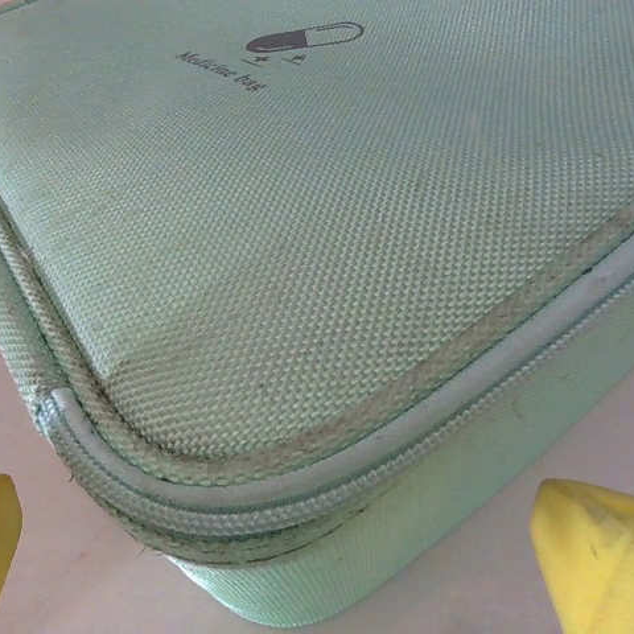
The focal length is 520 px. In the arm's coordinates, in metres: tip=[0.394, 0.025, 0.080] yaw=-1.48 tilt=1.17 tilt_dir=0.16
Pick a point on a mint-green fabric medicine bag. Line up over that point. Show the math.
Mint-green fabric medicine bag: pixel (297, 225)
Going straight down, the gripper lands at: (275, 502)
Error right in the picture: about 0.008 m
Error up in the picture: about 0.050 m
Picture right, in the arm's axes = (cos(yaw), sin(yaw)) = (cos(-1.48), sin(-1.48)) = (0.091, -0.996)
Picture up, in the arm's axes = (-sin(yaw), cos(yaw)) = (0.996, 0.091)
Move = error right * picture right + error up * picture up = 0.008 * (0.091, -0.996) + 0.050 * (0.996, 0.091) = (0.051, -0.003) m
Target = tip + move = (0.394, 0.025) + (0.051, -0.003) = (0.445, 0.022) m
Length of the move = sqrt(0.051^2 + (-0.003)^2) = 0.051 m
Lined up before moving (within 0.02 m)? 0.051 >= 0.02, so no
